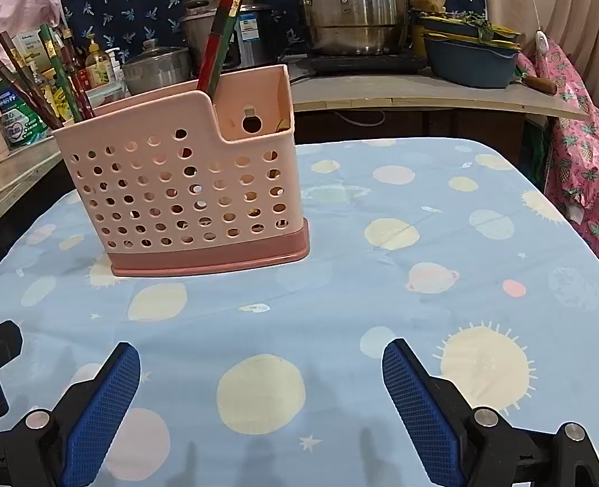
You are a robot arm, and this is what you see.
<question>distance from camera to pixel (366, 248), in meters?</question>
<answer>0.287</answer>
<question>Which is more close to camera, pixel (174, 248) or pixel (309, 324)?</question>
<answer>pixel (309, 324)</answer>
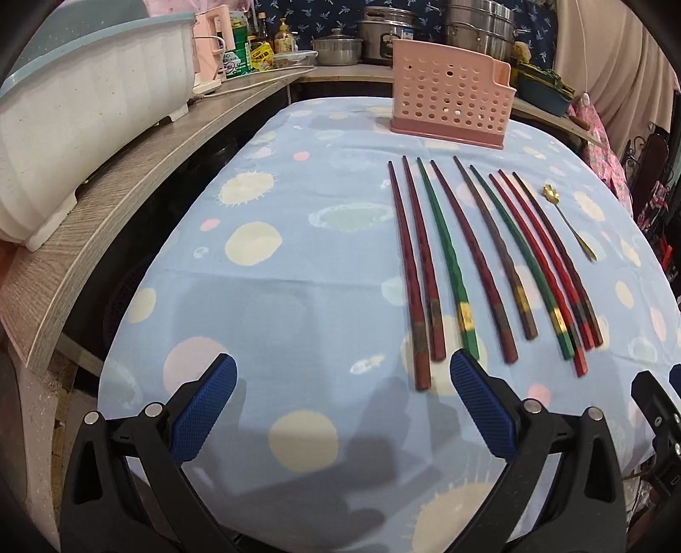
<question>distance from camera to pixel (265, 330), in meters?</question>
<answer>0.154</answer>
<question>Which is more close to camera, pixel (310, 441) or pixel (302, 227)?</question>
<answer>pixel (310, 441)</answer>
